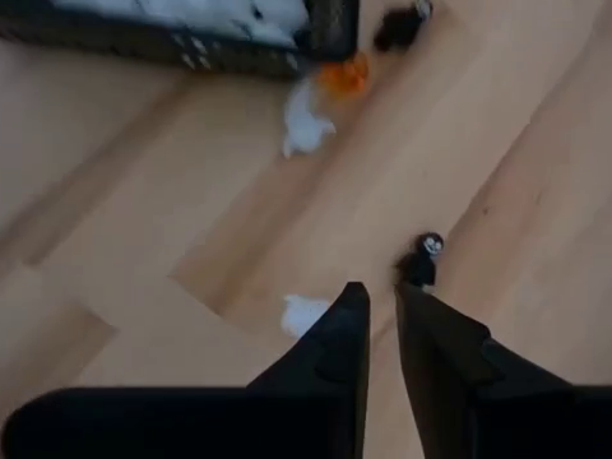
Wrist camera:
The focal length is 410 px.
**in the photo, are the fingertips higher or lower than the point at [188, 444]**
The fingertips are higher in the photo.

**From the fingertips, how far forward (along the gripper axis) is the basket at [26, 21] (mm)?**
Around 55 mm forward.

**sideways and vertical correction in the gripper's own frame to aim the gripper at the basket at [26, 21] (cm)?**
Go 11.8 cm to the left and 7.5 cm up.

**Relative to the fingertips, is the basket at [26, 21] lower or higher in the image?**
The basket at [26, 21] is higher in the image.

